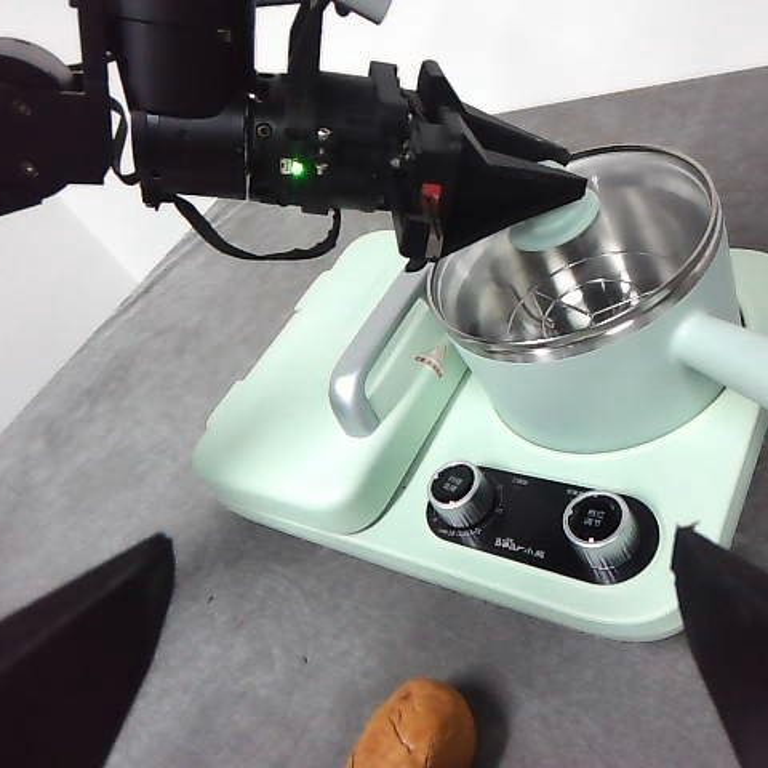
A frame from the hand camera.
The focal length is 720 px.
Question: Is the steamer right of the gripper or left of it?
Options: left | right
Answer: right

Question: How far off is the potato from whoever took this picture?
Options: 35 cm | 16 cm
Answer: 35 cm

Question: The potato: how far above or below the gripper axis, as the wrist camera sees it?
Options: up: 21 cm | down: 21 cm
Answer: down: 21 cm

Question: Tell me how much farther the gripper must advance to line up with the steamer.
Options: 33 cm | 23 cm
Answer: 23 cm

